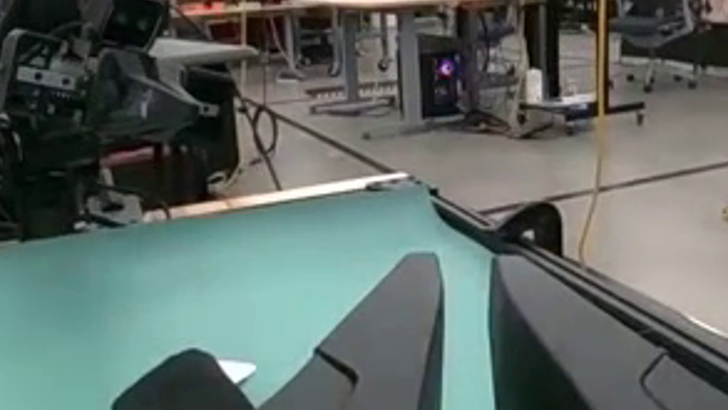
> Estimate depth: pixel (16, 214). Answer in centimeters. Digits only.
75.7
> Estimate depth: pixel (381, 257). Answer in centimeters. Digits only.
70.1
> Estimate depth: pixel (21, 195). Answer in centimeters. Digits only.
73.5
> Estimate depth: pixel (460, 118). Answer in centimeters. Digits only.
491.8
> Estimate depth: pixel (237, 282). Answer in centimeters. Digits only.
66.1
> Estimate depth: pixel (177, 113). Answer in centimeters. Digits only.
60.1
